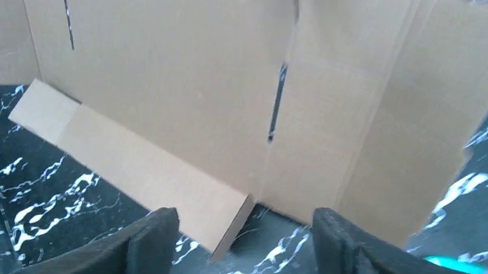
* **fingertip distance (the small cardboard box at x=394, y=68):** 0.113 meters
